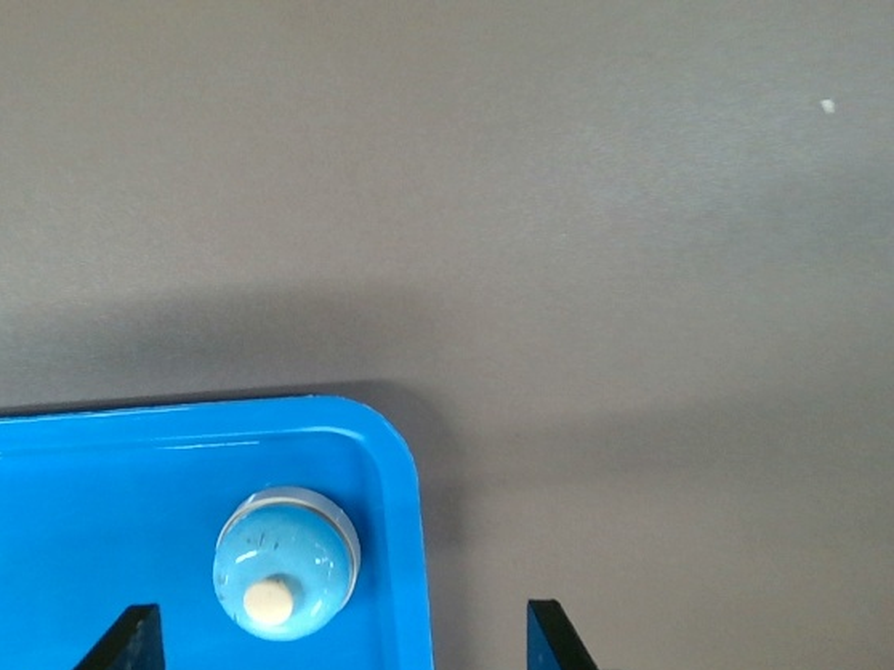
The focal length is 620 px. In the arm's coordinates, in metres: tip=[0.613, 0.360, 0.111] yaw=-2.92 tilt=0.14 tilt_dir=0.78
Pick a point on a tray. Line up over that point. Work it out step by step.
Tray: pixel (20, 529)
Going straight down, the gripper lands at: (380, 497)
Gap right in the image ≈ -0.178 m
Gap up in the image ≈ -0.033 m
Image right, in the arm's axes = (cos(yaw), sin(yaw)) = (cos(-2.92), sin(-2.92)) = (-0.976, -0.220)
Image up, in the arm's axes = (-sin(yaw), cos(yaw)) = (0.220, -0.976)
Move = gap right × image right + gap up × image up = -0.178 × (-0.976, -0.220) + (-0.033) × (0.220, -0.976) = (0.166, 0.071) m
Target = tip + move = (0.613, 0.360) + (0.166, 0.071) = (0.779, 0.431) m
Distance to move = √(0.166² + 0.071²) = 0.181 m
Already lined up (within 0.02 m)? 0.181 ≥ 0.02, so no
